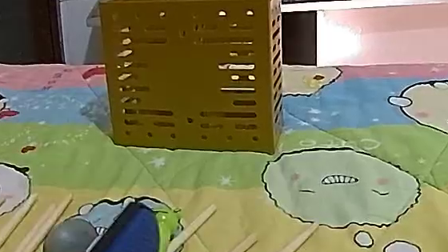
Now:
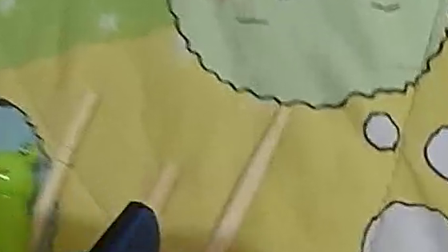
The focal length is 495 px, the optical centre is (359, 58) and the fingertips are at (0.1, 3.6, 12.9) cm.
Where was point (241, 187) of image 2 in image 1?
[285, 248]
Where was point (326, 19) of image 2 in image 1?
[346, 194]
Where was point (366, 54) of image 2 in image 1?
[364, 209]
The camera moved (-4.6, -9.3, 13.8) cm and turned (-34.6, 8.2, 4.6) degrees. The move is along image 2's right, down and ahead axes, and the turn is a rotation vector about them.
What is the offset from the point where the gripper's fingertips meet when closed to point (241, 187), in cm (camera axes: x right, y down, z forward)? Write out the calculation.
Same point in image 1: (285, 248)
Lens distortion: too large to triangulate
Depth ≈ 14.1 cm
Right of the camera ≈ -3.5 cm
Down from the camera ≈ 3.9 cm
Offset = (right, down, depth) - fingertips = (-3.5, 3.9, 14.1) - (0.1, 3.6, 12.9) = (-3.6, 0.3, 1.2) cm
Between the fingers? maybe
